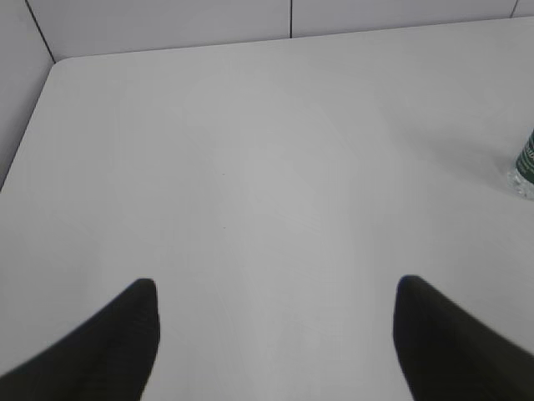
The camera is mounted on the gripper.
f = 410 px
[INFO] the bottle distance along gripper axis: 323 mm
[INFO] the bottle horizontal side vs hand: right
